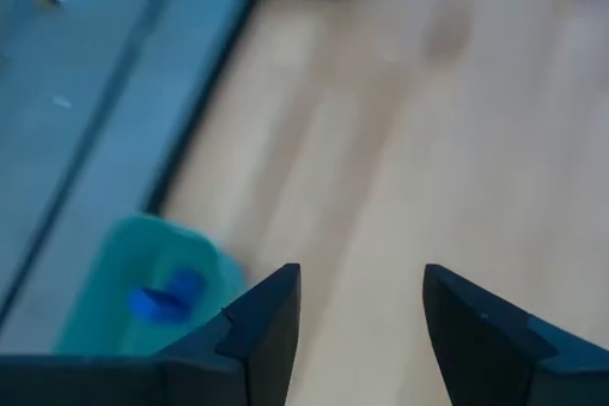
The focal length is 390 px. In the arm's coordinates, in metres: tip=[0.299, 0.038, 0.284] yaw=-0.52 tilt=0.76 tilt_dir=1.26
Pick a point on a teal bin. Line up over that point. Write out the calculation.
Teal bin: pixel (151, 249)
Spot straight below the gripper: (392, 352)
Error right in the image ≈ -0.263 m
Error up in the image ≈ 0.112 m
Image right, in the arm's axes = (cos(yaw), sin(yaw)) = (cos(-0.52), sin(-0.52)) = (0.868, -0.497)
Image up, in the arm's axes = (-sin(yaw), cos(yaw)) = (0.497, 0.868)
Move = error right · image right + error up · image up = -0.263 · (0.868, -0.497) + 0.112 · (0.497, 0.868) = (-0.173, 0.228) m
New position = tip + move = (0.299, 0.038) + (-0.173, 0.228) = (0.126, 0.266) m
Distance to move = √((-0.173)² + 0.228²) = 0.286 m
Lined up before moving (within 0.02 m)? 0.286 ≥ 0.02, so no
